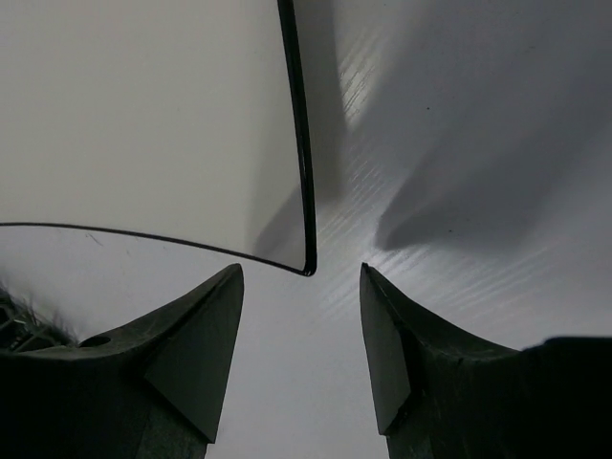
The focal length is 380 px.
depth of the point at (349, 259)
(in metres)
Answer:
about 0.166m
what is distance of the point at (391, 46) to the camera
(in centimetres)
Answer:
about 11.2cm
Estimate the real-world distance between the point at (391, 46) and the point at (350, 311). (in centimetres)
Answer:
about 12.0cm
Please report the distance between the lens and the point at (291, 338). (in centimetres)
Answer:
about 21.7cm
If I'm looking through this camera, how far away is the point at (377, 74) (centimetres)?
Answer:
about 11.8cm
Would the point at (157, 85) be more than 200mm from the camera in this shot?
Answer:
no
